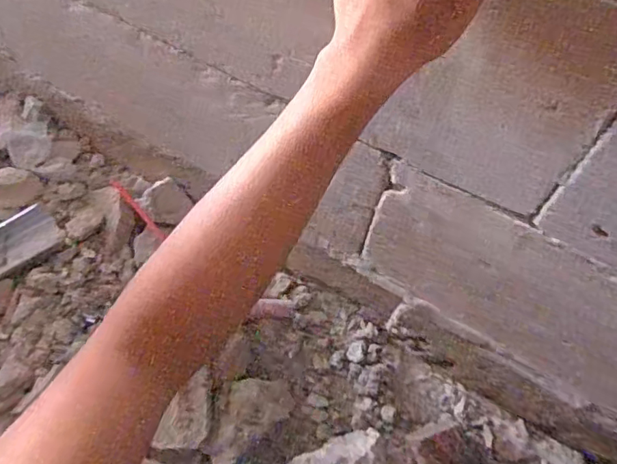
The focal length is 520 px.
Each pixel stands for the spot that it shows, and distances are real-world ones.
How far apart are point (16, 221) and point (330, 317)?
487mm

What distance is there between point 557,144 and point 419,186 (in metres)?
0.134

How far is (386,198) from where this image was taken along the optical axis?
0.520 m

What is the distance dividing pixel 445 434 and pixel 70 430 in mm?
525

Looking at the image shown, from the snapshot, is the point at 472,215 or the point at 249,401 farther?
the point at 249,401

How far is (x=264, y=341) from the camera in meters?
0.701

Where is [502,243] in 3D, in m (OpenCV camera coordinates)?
(0.175, 0.006, 0.483)

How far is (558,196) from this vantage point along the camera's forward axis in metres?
0.402

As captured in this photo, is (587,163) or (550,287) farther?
(550,287)

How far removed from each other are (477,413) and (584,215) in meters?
0.393

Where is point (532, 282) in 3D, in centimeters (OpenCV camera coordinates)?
(20.8, 4.2, 50.2)

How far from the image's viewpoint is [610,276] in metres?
0.434

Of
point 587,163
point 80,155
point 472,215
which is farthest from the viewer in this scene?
point 80,155

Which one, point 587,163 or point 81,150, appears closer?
point 587,163

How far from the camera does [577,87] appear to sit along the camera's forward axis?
32.5 centimetres

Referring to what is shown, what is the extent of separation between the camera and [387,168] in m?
0.484

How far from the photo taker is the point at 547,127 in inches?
14.15

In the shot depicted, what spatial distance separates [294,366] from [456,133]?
0.416 m

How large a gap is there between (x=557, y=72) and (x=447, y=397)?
0.508 meters

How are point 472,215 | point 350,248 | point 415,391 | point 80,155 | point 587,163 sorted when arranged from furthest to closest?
point 80,155 > point 415,391 > point 350,248 > point 472,215 > point 587,163

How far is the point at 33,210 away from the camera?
0.771 metres

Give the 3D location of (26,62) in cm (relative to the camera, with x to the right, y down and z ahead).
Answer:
(-48.6, -29.4, 83.7)

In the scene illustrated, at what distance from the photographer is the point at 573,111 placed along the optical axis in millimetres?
338
